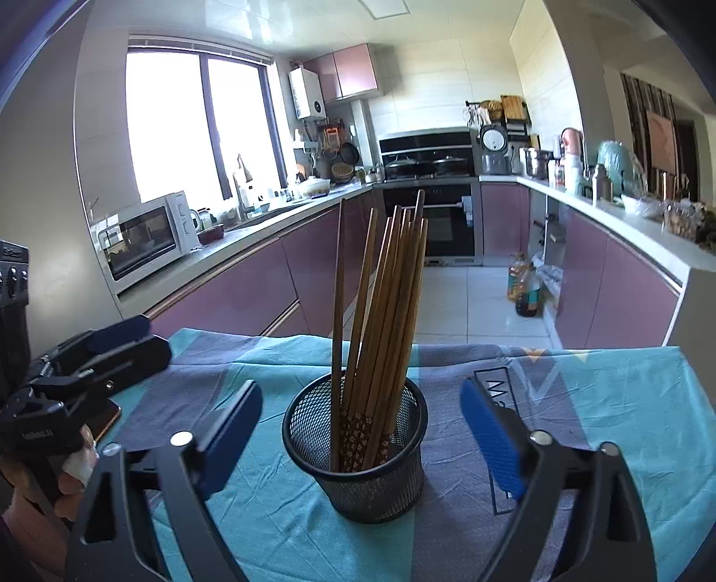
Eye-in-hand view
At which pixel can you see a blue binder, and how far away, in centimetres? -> I can't answer that: there isn't a blue binder in the photo.
Guess how far the tiled kitchen floor is from the lens. (Unit: centimetres) -> 171.6 cm.
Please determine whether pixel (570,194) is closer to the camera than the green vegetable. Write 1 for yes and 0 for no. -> I don't see the green vegetable anywhere in the frame.
Do you have the microwave in sight? Write 1 for yes and 0 for no. -> 1
